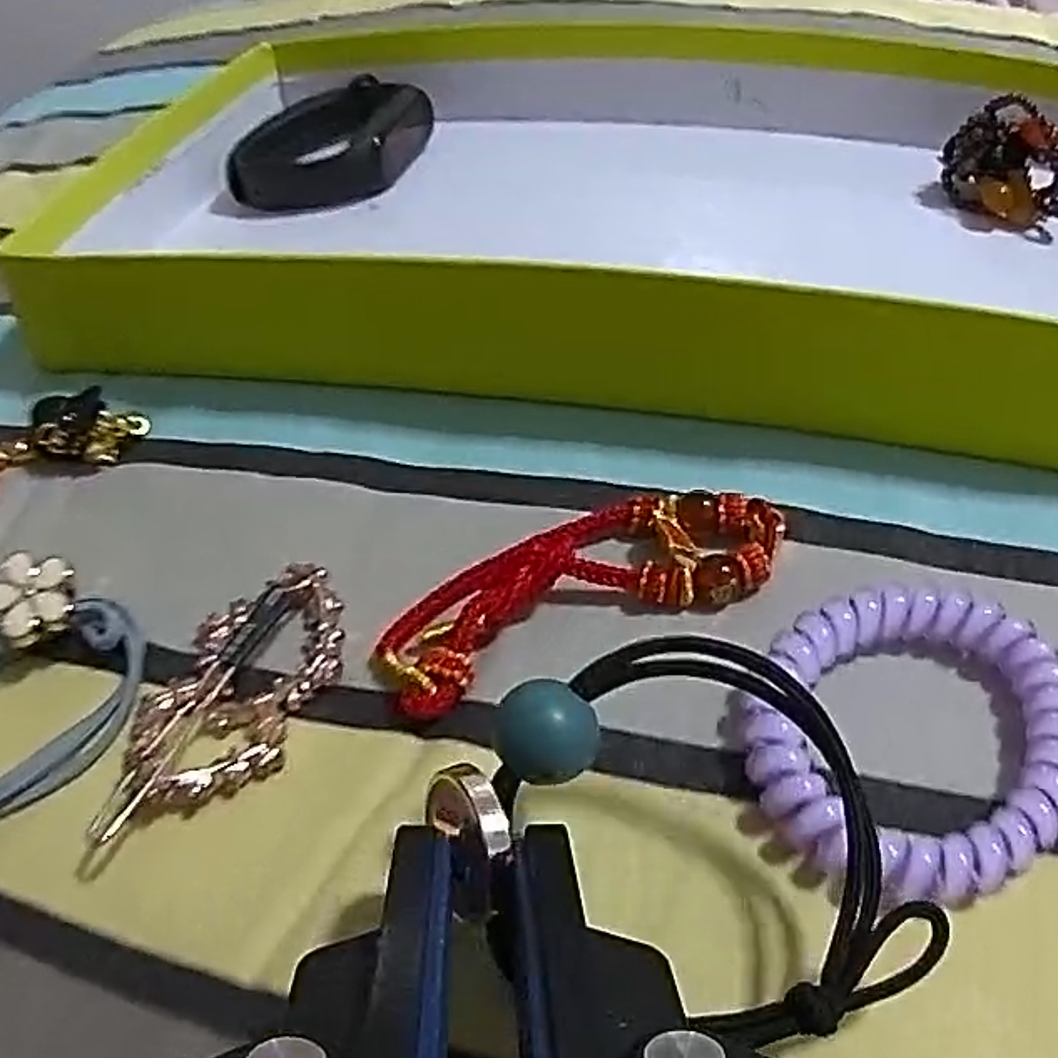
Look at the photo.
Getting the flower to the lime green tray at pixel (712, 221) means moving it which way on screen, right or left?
right
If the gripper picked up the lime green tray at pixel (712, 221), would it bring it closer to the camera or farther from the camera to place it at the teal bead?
closer
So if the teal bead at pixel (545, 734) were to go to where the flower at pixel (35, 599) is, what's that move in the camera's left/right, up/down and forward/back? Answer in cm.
left: 8.5 cm, up: 1.7 cm, forward: 4.3 cm
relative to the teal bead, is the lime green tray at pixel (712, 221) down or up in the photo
up
